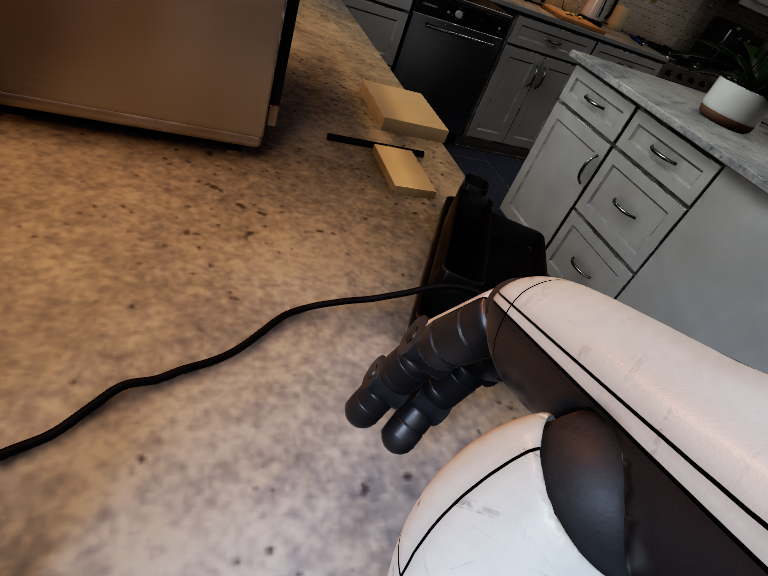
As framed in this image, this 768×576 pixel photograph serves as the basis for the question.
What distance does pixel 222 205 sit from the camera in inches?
19.62

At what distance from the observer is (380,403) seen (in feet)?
0.820

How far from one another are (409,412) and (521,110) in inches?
133.10

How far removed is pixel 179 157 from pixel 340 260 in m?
0.217

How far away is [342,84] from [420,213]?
1.291 feet

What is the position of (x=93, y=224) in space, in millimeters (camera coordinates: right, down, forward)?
(-246, -54, 420)

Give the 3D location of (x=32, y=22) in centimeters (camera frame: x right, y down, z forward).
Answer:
(-31.0, -23.4, 43.7)

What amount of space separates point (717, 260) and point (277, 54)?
1574 millimetres

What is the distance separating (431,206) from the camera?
2.099 ft

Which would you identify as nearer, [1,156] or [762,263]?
[1,156]

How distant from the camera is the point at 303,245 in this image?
49.1cm

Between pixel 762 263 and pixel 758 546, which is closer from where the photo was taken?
pixel 758 546

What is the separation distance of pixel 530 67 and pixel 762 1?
6.385 feet

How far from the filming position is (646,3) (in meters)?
3.658

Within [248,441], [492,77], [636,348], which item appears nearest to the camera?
[636,348]

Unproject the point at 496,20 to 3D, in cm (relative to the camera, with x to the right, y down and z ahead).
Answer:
(64.4, -153.0, 284.1)

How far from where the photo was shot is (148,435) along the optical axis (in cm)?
30.1

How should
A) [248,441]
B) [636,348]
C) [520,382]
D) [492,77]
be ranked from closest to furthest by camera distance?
[636,348] < [520,382] < [248,441] < [492,77]

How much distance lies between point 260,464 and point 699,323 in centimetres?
169.6

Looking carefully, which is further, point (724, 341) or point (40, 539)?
point (724, 341)

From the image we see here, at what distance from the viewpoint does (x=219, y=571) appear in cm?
25.9

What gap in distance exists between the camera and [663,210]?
68.84 inches

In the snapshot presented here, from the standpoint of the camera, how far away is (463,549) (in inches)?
3.81
